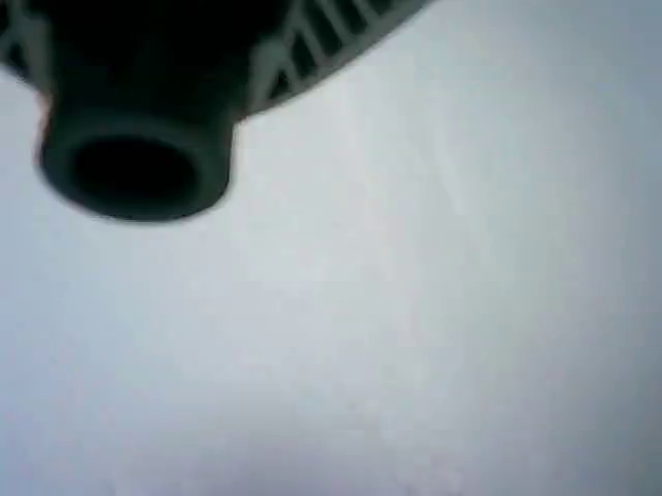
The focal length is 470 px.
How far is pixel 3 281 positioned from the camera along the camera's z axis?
0.738ft

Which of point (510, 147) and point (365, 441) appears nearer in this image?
point (510, 147)

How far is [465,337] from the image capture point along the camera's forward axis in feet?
0.748

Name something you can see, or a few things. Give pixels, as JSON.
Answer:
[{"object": "sleeve", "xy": [136, 166]}]

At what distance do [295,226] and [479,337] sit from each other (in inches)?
4.12

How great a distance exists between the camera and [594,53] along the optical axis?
0.172 m

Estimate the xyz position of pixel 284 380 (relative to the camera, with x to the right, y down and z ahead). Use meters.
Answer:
(-0.030, 0.069, 0.244)

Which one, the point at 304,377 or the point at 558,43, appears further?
the point at 304,377

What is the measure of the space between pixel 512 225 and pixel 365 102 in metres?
0.082

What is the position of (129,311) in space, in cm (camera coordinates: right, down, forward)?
(-10.4, 3.1, 22.9)

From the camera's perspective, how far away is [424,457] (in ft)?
0.861

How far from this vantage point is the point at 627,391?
0.779ft

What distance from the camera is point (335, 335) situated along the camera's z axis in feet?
0.756

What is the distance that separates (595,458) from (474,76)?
21.7cm

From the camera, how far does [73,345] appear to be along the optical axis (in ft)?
0.783

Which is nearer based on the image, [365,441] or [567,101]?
[567,101]

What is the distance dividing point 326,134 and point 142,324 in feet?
0.434

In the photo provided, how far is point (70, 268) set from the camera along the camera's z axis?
0.220m
